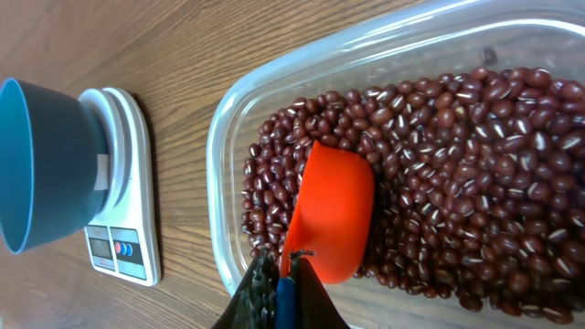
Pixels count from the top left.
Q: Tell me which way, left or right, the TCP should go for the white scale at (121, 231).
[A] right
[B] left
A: [B] left
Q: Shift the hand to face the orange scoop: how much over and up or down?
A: 16 millimeters to the right, 0 millimeters up
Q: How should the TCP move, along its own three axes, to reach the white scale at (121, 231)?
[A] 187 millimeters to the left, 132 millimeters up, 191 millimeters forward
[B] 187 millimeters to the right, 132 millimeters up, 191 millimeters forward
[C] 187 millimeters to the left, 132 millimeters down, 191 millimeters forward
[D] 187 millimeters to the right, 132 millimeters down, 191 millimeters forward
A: [C] 187 millimeters to the left, 132 millimeters down, 191 millimeters forward
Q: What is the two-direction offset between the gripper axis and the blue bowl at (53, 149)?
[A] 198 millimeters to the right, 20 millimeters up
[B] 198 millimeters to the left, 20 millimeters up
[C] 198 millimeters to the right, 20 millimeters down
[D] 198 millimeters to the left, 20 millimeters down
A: [D] 198 millimeters to the left, 20 millimeters down
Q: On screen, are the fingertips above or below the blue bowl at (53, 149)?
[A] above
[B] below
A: [B] below
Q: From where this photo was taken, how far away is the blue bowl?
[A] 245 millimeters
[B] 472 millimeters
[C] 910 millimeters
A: [A] 245 millimeters
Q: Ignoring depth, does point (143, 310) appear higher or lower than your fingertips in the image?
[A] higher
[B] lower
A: [B] lower
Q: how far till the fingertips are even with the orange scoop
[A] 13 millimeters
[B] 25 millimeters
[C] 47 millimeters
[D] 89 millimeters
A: [B] 25 millimeters
